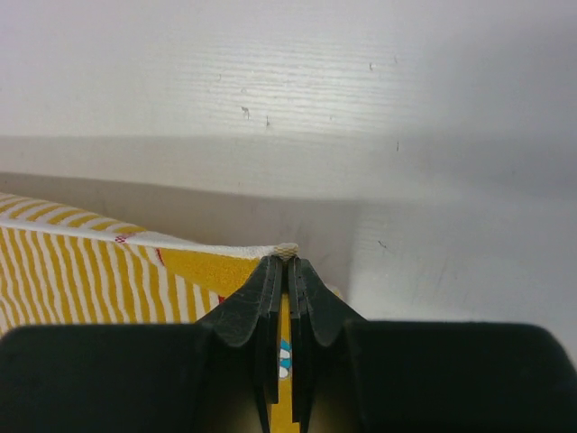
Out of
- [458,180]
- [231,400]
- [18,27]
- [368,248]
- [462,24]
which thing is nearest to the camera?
[231,400]

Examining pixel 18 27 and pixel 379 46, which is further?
pixel 18 27

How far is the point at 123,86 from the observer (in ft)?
0.795

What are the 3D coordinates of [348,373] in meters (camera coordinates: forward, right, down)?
(0.038, 0.007, 0.017)

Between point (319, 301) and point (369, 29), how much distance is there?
15.5cm

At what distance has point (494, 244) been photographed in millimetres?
197

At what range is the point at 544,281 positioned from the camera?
195 millimetres

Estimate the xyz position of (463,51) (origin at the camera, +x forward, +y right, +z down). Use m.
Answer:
(0.174, 0.088, -0.081)

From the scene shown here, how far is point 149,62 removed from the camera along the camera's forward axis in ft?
0.756

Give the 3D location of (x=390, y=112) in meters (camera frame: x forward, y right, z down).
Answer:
(0.194, 0.057, -0.056)

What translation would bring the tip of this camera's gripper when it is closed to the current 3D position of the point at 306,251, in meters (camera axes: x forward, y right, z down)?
(0.088, 0.016, 0.005)

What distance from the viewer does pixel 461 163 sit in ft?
0.624

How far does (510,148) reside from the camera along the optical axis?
180mm

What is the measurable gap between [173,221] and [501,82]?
22.2 centimetres

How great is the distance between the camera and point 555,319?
7.84 inches

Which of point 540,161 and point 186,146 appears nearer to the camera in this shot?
point 540,161

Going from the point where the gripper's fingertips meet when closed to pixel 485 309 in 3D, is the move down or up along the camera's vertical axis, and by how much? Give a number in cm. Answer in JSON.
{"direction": "down", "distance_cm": 3.8}

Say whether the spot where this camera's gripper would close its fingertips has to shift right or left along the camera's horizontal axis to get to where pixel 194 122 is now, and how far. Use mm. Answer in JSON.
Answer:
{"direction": "left", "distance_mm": 58}

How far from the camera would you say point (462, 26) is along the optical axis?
0.560ft

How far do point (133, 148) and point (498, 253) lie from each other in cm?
24.7

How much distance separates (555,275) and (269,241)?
16.8 cm

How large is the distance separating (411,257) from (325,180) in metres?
0.070

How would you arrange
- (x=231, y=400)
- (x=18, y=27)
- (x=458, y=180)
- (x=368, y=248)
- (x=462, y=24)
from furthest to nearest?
(x=18, y=27) > (x=368, y=248) > (x=458, y=180) > (x=462, y=24) > (x=231, y=400)

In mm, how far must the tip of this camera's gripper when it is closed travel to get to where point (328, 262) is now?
91

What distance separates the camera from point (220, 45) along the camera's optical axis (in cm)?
21.2

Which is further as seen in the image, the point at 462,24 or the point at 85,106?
the point at 85,106

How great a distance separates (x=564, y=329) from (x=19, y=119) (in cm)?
40.9
